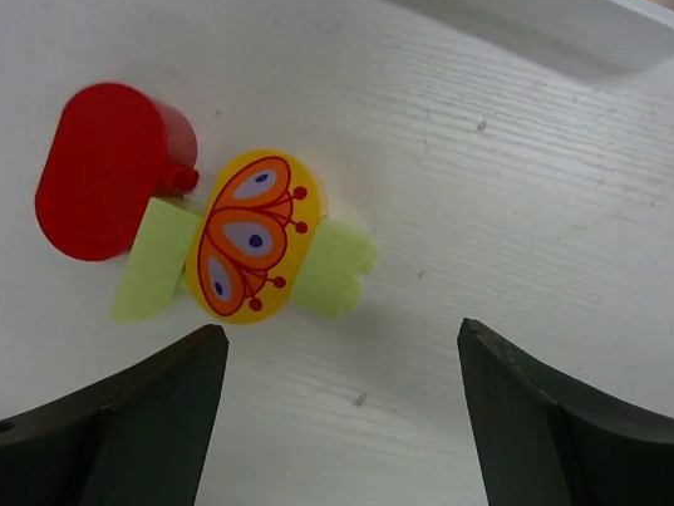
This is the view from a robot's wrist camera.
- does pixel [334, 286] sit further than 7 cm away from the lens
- Yep.
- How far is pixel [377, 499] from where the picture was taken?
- 21.9 cm.
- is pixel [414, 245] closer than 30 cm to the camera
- Yep.
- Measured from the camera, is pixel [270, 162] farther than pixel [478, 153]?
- Nope.
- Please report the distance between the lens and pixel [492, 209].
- 20.0 cm.
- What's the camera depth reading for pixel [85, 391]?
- 9.7 cm.
